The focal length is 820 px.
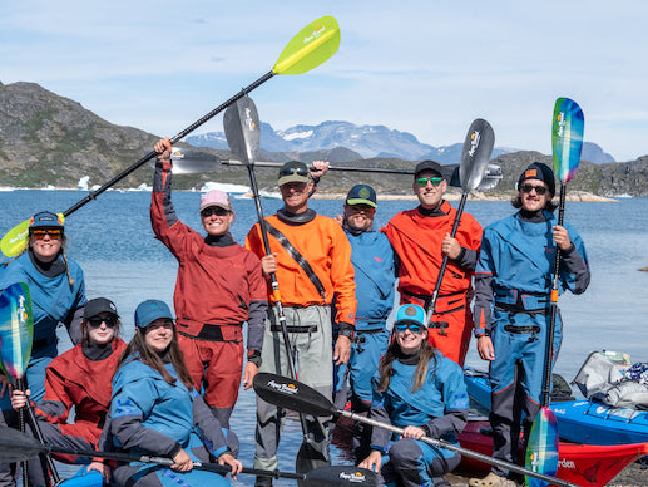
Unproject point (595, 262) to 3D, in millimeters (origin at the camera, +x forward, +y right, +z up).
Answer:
(35513, 11686, -842)

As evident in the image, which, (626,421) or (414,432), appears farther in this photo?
(626,421)

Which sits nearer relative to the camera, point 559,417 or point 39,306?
point 39,306

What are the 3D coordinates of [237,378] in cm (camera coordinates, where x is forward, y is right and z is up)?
(592, -63, -98)

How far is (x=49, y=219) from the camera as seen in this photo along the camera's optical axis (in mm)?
5615

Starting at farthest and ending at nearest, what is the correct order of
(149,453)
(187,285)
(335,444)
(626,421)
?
1. (335,444)
2. (626,421)
3. (187,285)
4. (149,453)

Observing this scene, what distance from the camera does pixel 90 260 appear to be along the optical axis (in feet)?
108

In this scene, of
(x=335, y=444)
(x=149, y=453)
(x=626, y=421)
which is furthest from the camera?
(x=335, y=444)

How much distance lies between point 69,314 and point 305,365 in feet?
5.82

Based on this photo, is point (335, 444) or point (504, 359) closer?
point (504, 359)

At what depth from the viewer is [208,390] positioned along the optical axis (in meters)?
5.90

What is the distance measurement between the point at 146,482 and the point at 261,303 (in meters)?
1.56

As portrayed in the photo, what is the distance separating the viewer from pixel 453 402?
5.94 meters

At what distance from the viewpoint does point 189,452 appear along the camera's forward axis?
5260mm

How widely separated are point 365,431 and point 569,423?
6.70 feet

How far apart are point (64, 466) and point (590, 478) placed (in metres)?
4.73

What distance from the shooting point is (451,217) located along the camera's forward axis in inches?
273

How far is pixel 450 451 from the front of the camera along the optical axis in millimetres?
5885

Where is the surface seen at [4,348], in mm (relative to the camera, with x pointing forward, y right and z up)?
(5304, -2102, -688)

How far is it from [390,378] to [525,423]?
4.09 feet

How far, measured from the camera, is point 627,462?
6039 millimetres

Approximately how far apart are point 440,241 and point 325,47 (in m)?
2.12

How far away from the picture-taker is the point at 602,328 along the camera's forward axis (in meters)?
17.3
